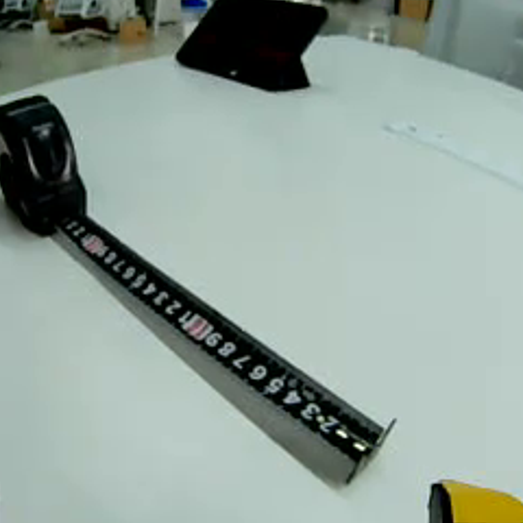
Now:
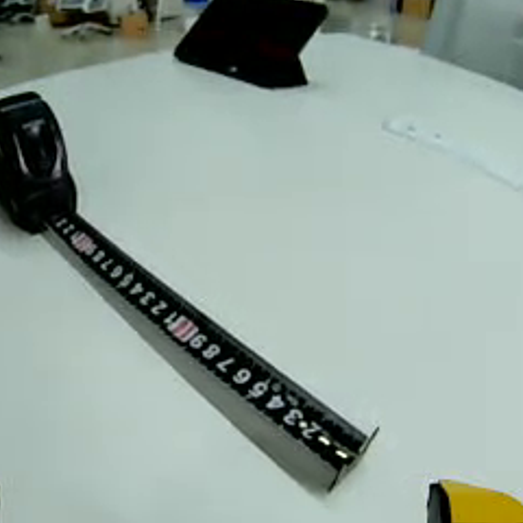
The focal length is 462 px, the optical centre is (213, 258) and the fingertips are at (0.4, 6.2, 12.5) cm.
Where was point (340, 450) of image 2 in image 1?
[358, 442]
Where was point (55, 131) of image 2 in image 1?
[64, 134]
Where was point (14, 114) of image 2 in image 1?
[22, 118]
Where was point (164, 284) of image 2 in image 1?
[177, 283]
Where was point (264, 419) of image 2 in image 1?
[282, 414]
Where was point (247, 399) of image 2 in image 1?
[264, 395]
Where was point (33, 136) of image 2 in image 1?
[43, 139]
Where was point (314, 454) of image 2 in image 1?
[333, 447]
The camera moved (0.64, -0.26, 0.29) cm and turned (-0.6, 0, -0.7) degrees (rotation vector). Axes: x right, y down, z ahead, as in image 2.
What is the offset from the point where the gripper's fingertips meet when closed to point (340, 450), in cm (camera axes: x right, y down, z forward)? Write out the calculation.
Match in image 1: (358, 442)
Lens distortion: too large to triangulate
Depth by eye ≈ 16.3 cm
Right of the camera ≈ 4.9 cm
Down from the camera ≈ 7.4 cm
Offset = (right, down, depth) − fingertips = (4.9, 7.4, 16.3) − (0.4, 6.2, 12.5) = (4.5, 1.2, 3.8) cm
Between the fingers? no
